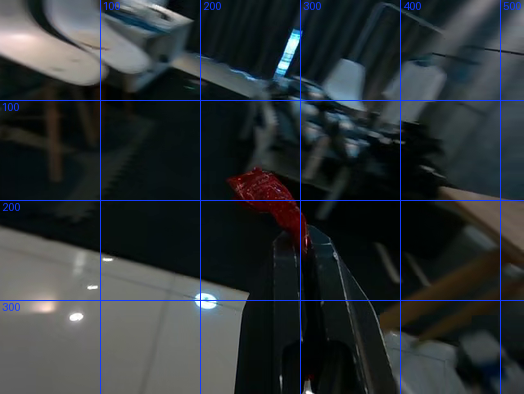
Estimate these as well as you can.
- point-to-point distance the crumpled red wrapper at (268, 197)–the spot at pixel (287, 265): 2.4 cm
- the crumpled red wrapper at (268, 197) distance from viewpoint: 10.0 cm
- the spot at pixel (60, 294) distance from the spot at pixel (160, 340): 32.6 cm
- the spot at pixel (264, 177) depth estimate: 10.7 cm
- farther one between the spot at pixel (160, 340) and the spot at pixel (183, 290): The spot at pixel (183, 290)
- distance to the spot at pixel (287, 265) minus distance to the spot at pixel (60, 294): -90.1 cm
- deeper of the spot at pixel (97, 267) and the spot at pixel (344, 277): The spot at pixel (97, 267)
